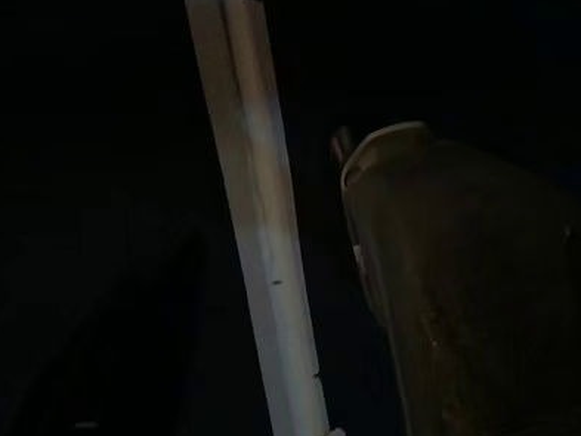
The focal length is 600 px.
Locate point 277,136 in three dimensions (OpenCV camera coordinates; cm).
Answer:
(-1.1, -7.0, 51.4)

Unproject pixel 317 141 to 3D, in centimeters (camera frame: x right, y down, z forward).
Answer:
(2.3, -6.6, 51.3)

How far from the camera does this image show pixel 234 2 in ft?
1.600

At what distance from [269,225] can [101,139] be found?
0.517ft

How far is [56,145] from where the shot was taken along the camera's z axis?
51.7cm

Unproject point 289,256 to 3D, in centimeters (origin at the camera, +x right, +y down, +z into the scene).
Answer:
(-0.1, 3.3, 53.7)

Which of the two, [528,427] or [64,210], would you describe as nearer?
[528,427]

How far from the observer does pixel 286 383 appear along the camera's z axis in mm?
555

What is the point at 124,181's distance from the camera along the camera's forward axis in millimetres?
523

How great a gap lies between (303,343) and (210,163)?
0.181m

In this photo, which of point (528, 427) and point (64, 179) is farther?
point (64, 179)

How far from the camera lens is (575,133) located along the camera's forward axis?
1.627ft

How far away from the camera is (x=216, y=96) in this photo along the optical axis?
0.508 meters

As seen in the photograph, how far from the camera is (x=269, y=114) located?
509 mm

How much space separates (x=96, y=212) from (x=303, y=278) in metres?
0.186

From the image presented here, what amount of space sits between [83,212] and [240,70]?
0.590 ft

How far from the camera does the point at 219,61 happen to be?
501 millimetres

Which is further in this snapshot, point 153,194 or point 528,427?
point 153,194

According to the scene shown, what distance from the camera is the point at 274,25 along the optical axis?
49.2cm

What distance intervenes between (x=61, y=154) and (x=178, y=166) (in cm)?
9.6

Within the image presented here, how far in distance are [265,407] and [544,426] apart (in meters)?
0.500
